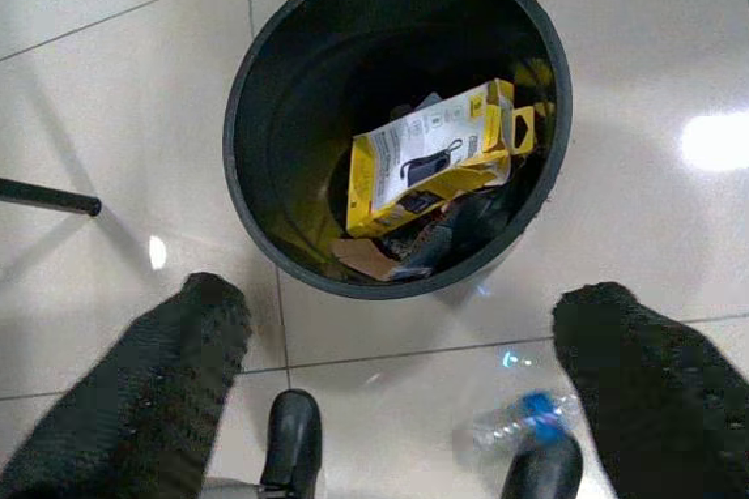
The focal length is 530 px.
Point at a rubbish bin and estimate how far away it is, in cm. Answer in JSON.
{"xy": [396, 26], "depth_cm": 45.2}
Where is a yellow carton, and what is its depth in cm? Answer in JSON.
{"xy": [451, 148], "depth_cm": 47.1}
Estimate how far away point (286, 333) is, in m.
0.65
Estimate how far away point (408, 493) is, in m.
0.59
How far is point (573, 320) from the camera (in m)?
0.10
